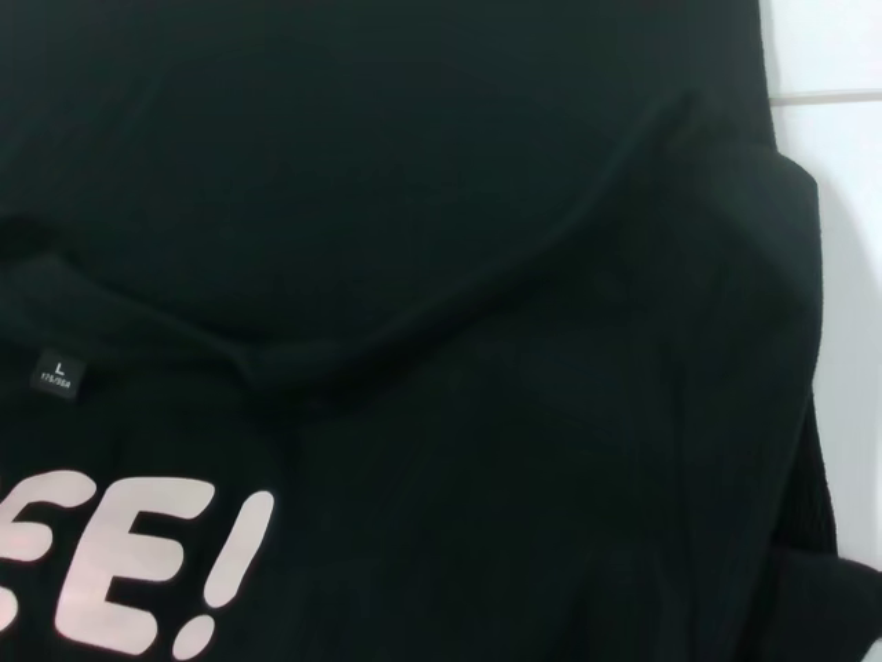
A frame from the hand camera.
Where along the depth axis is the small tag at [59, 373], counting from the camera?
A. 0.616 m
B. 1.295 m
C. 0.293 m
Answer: C
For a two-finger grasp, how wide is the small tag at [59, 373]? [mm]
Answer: 13 mm
